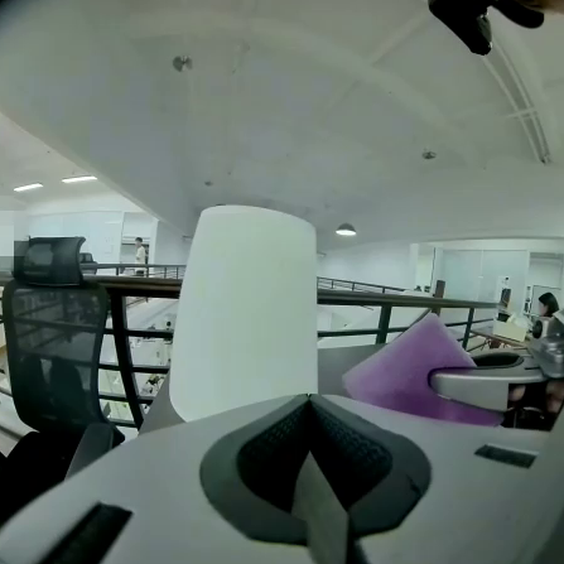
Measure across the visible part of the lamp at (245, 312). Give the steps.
Real size ≈ 11.6 cm
Endpoints: (177, 313), (316, 312)
Apparent size = √((316 - 177)² + (313 - 312)²) = 139 px
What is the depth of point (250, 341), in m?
0.131
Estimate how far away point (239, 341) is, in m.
0.129
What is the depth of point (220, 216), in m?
0.130
